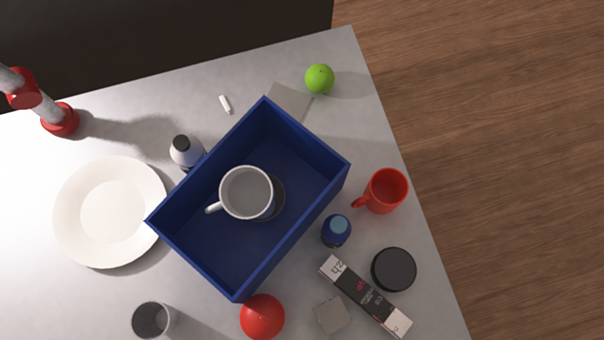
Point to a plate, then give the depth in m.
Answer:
[107,211], 0.931 m

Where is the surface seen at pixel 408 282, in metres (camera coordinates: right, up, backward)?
(0.199, -0.210, -0.866)

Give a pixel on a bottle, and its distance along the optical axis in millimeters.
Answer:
(335,231), 801 millimeters

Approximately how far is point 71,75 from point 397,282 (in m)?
0.932

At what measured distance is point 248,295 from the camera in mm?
848

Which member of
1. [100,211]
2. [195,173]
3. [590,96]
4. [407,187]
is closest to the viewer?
[195,173]

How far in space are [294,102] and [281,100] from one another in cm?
2.8

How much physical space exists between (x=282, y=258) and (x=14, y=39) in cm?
73.7

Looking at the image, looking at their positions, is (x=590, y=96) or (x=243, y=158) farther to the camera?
(x=590, y=96)

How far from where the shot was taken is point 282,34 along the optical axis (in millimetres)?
1272

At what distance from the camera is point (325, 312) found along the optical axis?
0.832m

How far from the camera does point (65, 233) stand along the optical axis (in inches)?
35.71

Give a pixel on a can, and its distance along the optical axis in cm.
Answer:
(393, 270), 87.2 cm

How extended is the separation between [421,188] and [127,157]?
1009 mm

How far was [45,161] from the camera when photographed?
3.163 ft

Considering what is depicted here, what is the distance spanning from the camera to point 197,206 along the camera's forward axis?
917 millimetres

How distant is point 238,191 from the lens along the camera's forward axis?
0.873 metres

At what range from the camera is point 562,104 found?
1.686 meters

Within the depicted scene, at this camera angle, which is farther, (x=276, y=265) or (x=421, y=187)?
(x=421, y=187)

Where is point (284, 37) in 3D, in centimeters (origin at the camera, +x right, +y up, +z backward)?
(-5.0, 36.9, -128.6)

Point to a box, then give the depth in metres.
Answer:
[365,297], 0.847 metres
